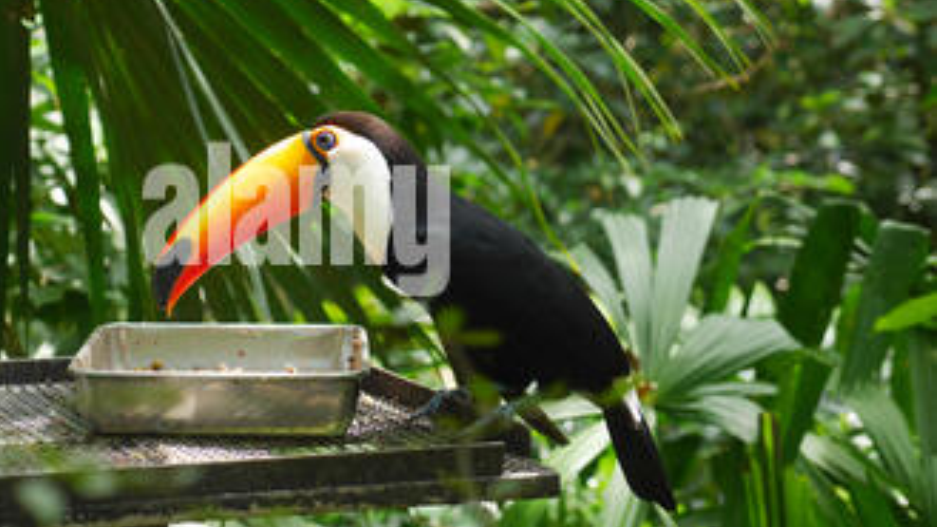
Estimate the real-world distance between the stainless steel feeding tray located at <220, 380> and the metal feeding platform located at <115, 479>.
a) 0.18 m
b) 0.11 m
Answer: a
Report the longest visible dimension of the stainless steel feeding tray.
a) 0.48 m
b) 0.23 m
Answer: b
So how far away from us is the toucan in this picture?
a) 2.14 m
b) 3.60 m
c) 6.08 m
Answer: a
Estimate depth: the metal feeding platform.
a) 0.28 m
b) 0.50 m
c) 1.63 m
d) 0.90 m
Answer: c
